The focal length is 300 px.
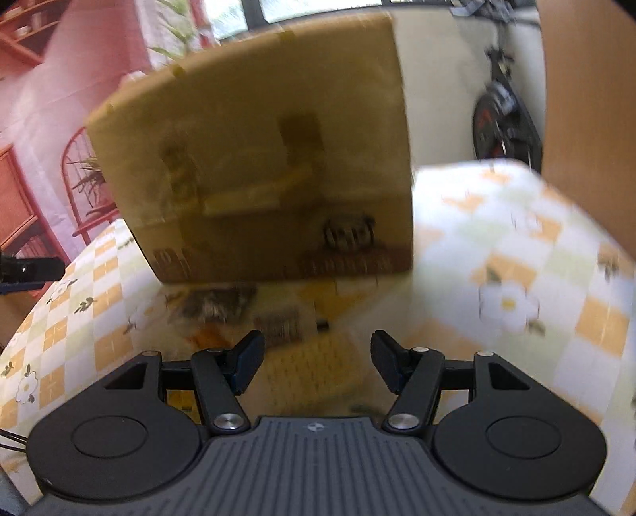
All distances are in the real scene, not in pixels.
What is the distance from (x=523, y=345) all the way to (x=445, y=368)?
0.143 meters

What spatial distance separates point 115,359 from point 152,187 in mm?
177

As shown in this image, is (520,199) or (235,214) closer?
(235,214)

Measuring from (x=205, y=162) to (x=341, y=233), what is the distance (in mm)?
123

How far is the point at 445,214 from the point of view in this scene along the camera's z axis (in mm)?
323

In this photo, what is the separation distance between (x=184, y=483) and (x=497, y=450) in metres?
0.058

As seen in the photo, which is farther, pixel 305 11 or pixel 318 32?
pixel 305 11

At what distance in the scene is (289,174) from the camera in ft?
0.685

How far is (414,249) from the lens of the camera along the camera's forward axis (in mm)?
285

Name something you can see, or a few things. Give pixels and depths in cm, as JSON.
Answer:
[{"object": "exercise bike", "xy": [504, 114], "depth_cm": 89.4}]

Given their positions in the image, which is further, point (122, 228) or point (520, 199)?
point (122, 228)

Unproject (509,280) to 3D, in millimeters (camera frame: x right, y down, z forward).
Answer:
(170, 15, 222)

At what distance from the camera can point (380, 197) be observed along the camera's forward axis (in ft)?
0.694

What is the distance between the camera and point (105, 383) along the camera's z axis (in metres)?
0.061

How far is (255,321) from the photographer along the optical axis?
0.812 feet

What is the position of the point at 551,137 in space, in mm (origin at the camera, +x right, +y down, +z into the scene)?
(391, -210, 347)

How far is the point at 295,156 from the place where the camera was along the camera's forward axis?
0.658 feet

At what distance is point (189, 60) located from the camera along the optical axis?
6.34 inches
